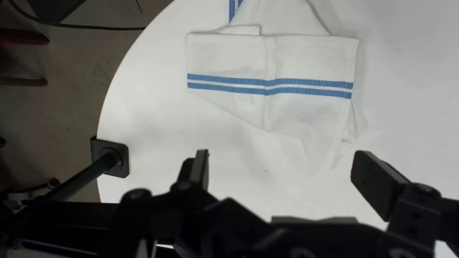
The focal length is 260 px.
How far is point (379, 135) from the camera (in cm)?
41.2
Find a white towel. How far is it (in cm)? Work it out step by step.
Pixel: (276, 77)
Edge pixels: (245, 122), (313, 15)
Span in pixels = √((313 − 245)² + (122 − 15)²) = 127 px
Real span ≈ 19.7 cm
Depth = focal length × real span ÷ span in pixels = 260 × 19.7 ÷ 127 = 40.3 cm
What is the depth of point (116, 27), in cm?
135.8
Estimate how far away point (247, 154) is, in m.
0.49
